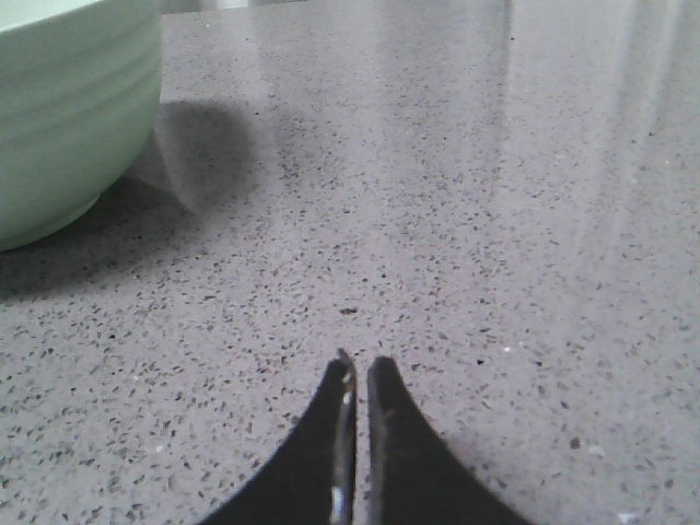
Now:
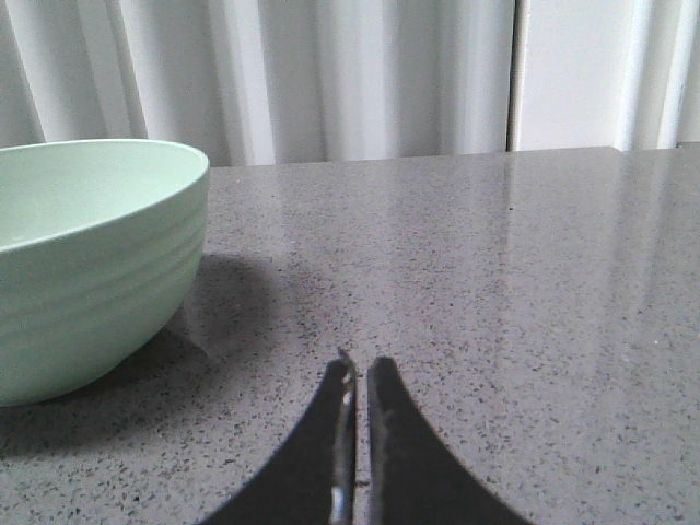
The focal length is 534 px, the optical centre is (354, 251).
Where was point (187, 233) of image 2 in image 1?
[136, 51]
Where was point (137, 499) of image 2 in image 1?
[112, 336]
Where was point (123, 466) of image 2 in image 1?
[96, 307]
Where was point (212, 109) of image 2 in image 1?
out of view
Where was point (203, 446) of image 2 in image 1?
[181, 285]
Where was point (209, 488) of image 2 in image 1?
[188, 323]
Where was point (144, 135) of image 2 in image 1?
out of view
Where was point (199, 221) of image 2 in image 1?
[150, 39]
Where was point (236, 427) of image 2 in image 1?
[216, 265]
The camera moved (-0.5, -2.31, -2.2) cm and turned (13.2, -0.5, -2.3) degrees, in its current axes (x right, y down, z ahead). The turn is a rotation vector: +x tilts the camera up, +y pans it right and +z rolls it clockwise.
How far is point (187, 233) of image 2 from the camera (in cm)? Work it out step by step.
In image 1: (136, 51)
Lens distortion: small
With the camera's turn undone = (136, 51) rotated by (-13.2, 0.5, 2.3) degrees = (159, 175)
Shift in y = 175 - 233 = -58 px
Pixels from centre = 175 - 251 = -76 px
Depth = (focal length * move down - pixels from centre * move ahead) / shift = (534 * (-2.31) - (-76) * (-2.2)) / (-58) = (-1233.54 - 167.2) / (-58) = -1400.74 / (-58) = 24.2 cm
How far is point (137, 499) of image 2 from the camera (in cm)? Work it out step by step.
In image 1: (112, 336)
Lens distortion: small
With the camera's turn undone = (112, 336) rotated by (-13.2, 0.5, 2.3) degrees = (96, 458)
Shift in x = 96 - 137 = -41 px
Pixels from centre = 96 - 354 = -258 px
Depth = (focal length * move right - pixels from centre * move ahead) / shift = (534 * (-0.5) - (-258) * (-2.2)) / (-41) = (-267 - 567.6) / (-41) = -834.6 / (-41) = 20.4 cm
